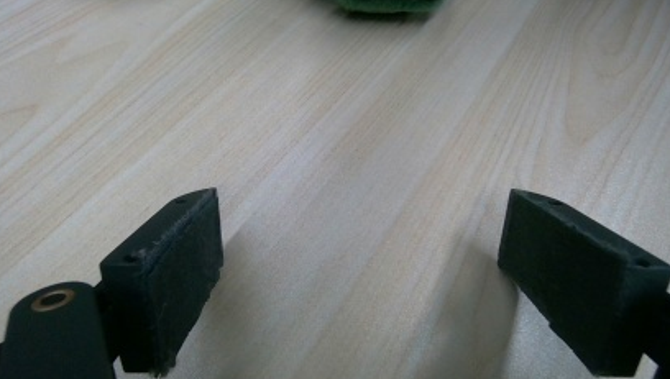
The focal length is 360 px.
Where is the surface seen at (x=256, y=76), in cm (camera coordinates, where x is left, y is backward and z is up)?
(3.0, -13.7, 4.4)

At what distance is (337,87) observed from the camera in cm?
13.4

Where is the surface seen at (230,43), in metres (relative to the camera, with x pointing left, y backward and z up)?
(0.043, -0.145, 0.060)

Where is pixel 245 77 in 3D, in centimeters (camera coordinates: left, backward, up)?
(3.5, -13.6, 4.3)

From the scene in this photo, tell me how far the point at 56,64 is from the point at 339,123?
0.380ft

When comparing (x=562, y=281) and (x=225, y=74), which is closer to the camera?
(x=562, y=281)

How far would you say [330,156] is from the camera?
0.120 meters

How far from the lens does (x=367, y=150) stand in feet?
0.399

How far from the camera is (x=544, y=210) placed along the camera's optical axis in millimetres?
74

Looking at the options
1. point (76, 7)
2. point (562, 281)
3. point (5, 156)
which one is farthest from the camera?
point (76, 7)

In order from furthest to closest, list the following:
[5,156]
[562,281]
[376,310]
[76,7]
[76,7] → [5,156] → [376,310] → [562,281]

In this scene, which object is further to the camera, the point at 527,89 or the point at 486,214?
the point at 527,89

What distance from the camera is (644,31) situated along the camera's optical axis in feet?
0.496

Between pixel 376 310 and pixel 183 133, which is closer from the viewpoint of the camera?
pixel 376 310

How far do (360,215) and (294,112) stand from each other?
0.046 meters

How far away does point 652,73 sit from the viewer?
0.140 metres

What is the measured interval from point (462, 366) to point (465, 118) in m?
0.081

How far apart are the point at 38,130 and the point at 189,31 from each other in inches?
2.67

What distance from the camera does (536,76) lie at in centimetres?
13.9

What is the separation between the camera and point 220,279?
101mm

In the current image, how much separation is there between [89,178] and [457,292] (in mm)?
120

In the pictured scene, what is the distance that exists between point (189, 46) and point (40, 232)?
0.086 meters

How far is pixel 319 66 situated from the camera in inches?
5.50
